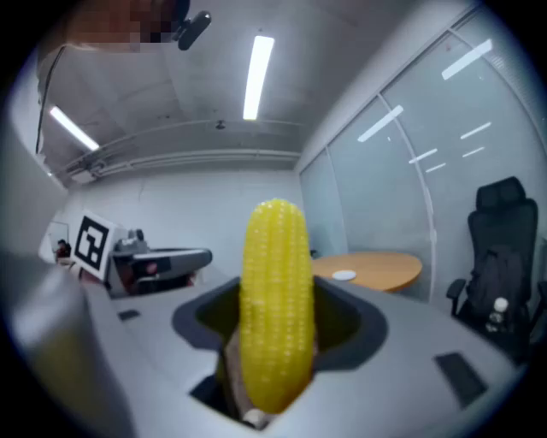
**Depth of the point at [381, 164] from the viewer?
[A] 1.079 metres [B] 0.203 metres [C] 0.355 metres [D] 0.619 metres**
A

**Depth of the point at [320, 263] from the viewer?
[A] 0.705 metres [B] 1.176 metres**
B

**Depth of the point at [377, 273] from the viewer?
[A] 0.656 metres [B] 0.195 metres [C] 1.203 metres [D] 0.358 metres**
A

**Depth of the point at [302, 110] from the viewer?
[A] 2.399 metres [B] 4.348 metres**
A

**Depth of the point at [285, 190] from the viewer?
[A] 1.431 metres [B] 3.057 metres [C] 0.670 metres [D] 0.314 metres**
B

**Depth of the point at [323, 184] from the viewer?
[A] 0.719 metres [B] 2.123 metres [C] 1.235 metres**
B

